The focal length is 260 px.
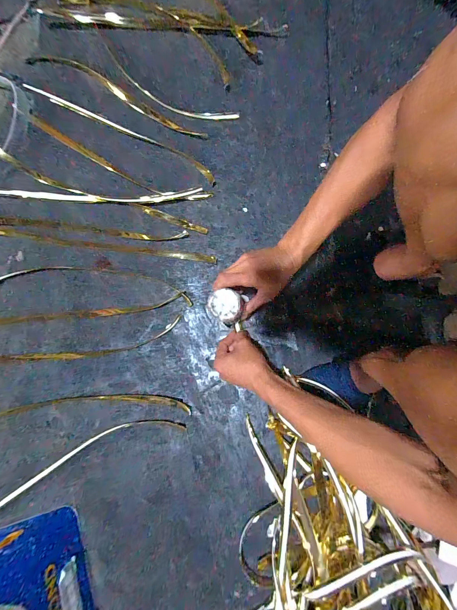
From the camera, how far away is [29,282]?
562mm

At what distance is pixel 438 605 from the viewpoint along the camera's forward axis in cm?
42.3

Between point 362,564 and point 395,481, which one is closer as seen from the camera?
point 395,481

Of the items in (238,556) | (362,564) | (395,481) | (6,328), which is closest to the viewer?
(395,481)

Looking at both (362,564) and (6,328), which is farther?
(6,328)

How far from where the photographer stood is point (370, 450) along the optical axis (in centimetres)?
28.9

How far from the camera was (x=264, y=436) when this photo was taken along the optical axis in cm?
49.7

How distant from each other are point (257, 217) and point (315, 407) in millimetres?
395

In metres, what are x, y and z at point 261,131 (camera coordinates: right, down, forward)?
(0.077, -0.399, 0.563)

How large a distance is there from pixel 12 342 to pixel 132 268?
26.5 cm

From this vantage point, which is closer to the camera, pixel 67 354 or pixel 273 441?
pixel 273 441

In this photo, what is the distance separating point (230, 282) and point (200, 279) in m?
0.172

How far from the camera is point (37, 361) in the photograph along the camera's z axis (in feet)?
1.774

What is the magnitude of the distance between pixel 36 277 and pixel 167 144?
0.393m

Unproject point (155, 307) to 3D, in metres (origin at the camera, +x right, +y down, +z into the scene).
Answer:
(-0.146, 0.001, 0.550)

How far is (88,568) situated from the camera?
1.563 feet

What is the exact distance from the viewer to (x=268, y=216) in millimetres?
561

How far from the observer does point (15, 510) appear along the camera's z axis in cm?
50.6

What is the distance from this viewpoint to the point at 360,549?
0.429 meters

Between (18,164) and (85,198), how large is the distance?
0.161 meters

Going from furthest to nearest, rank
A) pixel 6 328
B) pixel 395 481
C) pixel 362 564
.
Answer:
pixel 6 328
pixel 362 564
pixel 395 481

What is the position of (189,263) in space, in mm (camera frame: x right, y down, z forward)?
(-79, -93, 559)

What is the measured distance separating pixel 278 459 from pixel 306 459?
5.1cm
